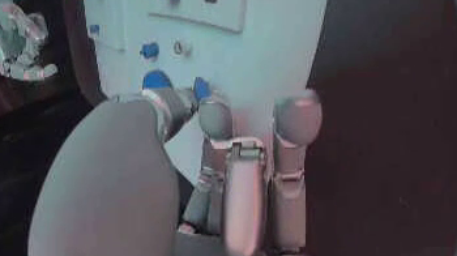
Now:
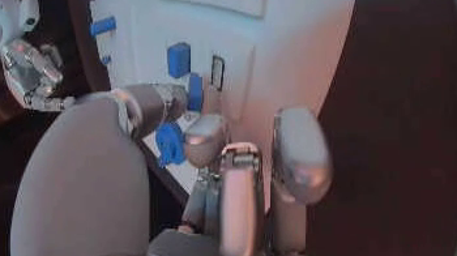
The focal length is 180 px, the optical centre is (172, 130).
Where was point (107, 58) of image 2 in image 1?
[95, 27]
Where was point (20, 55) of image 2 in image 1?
[5, 15]
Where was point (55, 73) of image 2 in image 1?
[37, 31]
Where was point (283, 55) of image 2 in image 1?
out of view
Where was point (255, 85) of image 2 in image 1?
out of view
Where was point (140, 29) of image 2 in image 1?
out of view
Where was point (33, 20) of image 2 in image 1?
out of view
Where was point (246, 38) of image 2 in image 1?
out of view
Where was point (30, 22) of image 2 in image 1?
out of view
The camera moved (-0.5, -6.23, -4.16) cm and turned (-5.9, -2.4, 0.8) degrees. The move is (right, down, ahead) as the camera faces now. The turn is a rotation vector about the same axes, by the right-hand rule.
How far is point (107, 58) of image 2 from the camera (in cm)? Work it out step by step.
In image 1: (95, 27)
Lens distortion: too large to triangulate
Estimated depth ≈ 30.1 cm
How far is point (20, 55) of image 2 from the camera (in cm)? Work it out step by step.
In image 1: (5, 15)
Lens distortion: too large to triangulate
Estimated depth ≈ 23.3 cm
